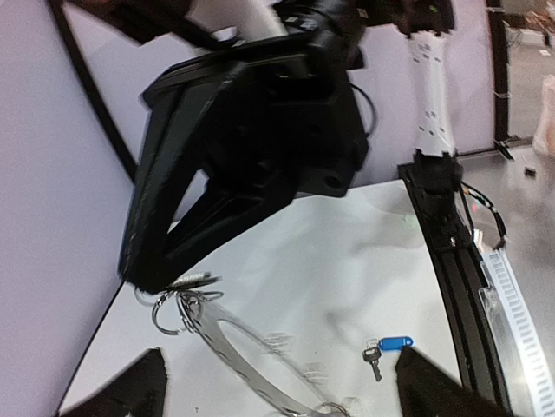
Please tell me the depth of point 140,271 as seen from the camera. [inches]
around 3.8 inches
Which one is farther, camera-wise: point 231,287 or point 238,245?
point 238,245
How far is point 111,337 from me, looking through this camera (inches)?
around 21.4 inches
Quick one: depth of point 524,206 (inches)?
around 17.3 inches
